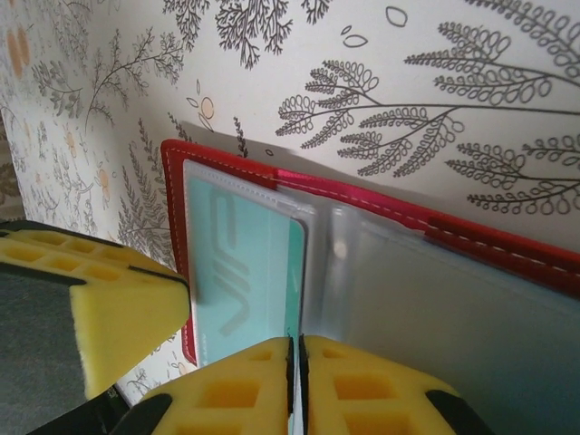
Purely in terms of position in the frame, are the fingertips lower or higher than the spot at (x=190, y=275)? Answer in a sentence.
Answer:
In the frame, the fingertips appear lower than the spot at (x=190, y=275).
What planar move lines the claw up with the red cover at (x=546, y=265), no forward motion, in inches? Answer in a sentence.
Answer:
Go 1.7 inches right and 1.5 inches up.
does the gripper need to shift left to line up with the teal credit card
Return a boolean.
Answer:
True
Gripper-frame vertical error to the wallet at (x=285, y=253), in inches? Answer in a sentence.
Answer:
Go 0.9 inches up.
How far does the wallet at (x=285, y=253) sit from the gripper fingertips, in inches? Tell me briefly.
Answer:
approx 1.0 inches
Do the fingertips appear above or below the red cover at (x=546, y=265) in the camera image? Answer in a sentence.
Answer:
In the camera image, the fingertips are below the red cover at (x=546, y=265).
